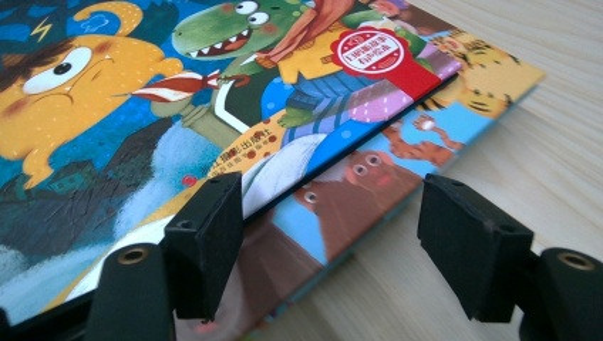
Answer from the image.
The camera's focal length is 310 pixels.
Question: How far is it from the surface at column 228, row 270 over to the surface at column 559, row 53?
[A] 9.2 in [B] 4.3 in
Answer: [A] 9.2 in

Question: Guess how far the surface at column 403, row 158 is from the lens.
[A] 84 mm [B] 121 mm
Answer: [B] 121 mm

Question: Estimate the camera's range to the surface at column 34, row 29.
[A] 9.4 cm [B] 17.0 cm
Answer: [B] 17.0 cm

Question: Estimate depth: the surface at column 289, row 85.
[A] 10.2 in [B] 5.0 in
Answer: [B] 5.0 in

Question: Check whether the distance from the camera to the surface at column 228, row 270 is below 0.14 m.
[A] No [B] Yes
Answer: [B] Yes

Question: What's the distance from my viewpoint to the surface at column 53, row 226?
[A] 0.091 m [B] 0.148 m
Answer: [A] 0.091 m

